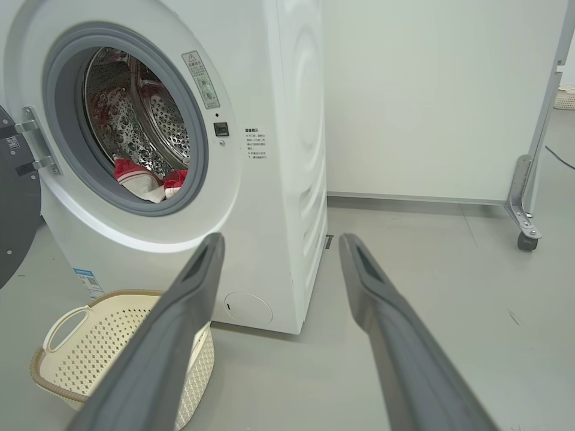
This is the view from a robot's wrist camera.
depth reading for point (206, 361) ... 0.537 m
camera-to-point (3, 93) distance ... 0.509 m
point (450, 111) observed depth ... 0.913 m
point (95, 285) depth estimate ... 0.728 m
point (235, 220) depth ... 0.524 m
